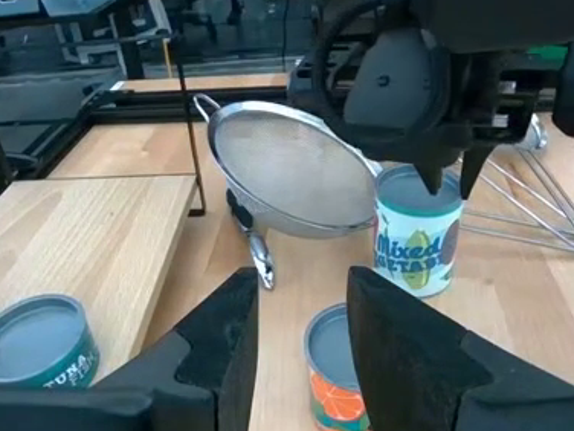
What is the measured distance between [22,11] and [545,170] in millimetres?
1856

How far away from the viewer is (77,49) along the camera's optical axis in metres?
2.71

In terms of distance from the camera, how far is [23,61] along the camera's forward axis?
10.714 feet

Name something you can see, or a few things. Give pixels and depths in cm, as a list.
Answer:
- orange can [341, 379]: 27.7 cm

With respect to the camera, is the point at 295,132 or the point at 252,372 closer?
the point at 252,372

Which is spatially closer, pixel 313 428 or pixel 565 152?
pixel 313 428

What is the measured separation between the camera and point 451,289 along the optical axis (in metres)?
0.40

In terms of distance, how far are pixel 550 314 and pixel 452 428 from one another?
356 mm

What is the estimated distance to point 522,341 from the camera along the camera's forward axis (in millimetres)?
354

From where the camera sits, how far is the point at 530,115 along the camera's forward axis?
0.26 m

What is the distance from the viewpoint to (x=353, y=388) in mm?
269

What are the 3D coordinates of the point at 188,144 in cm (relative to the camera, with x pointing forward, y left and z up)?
(62.7, 12.7, 9.1)

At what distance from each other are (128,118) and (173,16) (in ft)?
9.82

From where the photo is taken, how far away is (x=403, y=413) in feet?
0.25

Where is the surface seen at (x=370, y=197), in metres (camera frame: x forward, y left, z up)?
(0.462, -0.076, 0.016)

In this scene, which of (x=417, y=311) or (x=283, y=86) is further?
(x=283, y=86)

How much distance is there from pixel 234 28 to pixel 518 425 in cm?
367.6

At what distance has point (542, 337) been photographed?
355 mm
